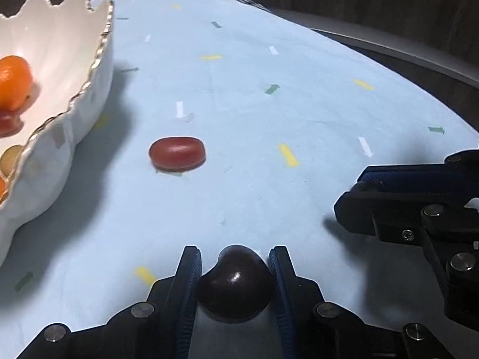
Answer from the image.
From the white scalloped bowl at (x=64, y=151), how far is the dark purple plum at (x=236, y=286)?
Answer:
Around 3.4 inches, point to point.
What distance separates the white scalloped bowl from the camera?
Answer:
It's roughly 4.3 inches from the lens.
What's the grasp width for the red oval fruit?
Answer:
Approximately 0.8 inches.
